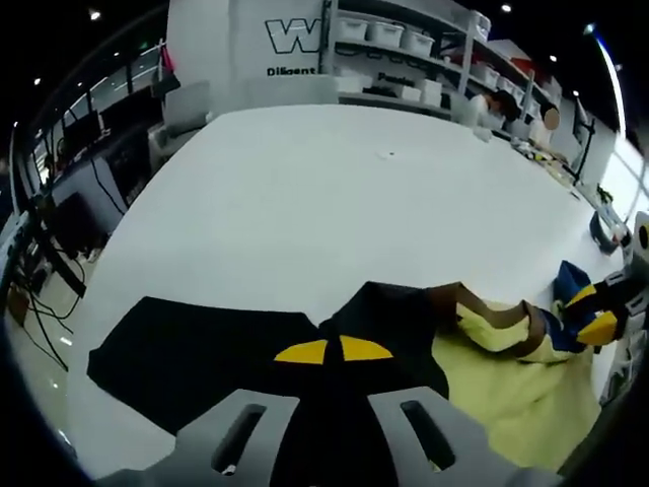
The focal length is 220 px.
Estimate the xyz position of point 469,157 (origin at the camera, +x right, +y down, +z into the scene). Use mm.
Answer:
(379, -231, 459)

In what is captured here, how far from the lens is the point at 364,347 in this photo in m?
0.09

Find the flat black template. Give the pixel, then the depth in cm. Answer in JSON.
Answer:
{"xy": [193, 355], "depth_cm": 11.2}

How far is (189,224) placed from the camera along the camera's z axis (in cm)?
21.8

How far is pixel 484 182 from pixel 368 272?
14.73 inches

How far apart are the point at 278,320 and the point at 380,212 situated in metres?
0.17

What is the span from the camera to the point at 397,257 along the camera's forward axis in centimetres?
19.9

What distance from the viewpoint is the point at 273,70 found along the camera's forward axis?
1.73 metres

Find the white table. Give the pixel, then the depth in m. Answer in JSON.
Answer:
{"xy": [304, 203], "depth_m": 0.251}

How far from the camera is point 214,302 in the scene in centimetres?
15.4

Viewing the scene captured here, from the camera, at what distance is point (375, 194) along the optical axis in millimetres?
275

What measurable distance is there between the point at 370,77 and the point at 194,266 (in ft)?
8.04

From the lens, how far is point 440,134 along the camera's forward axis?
0.60m

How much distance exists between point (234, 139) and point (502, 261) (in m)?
0.56

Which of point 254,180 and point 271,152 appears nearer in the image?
point 254,180

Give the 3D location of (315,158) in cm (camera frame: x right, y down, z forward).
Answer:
(-2.3, -14.3, 34.6)

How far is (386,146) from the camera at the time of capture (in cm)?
41.8

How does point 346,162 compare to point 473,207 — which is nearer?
point 473,207

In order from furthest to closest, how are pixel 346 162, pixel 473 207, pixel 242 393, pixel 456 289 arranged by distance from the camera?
pixel 346 162 > pixel 473 207 > pixel 456 289 > pixel 242 393
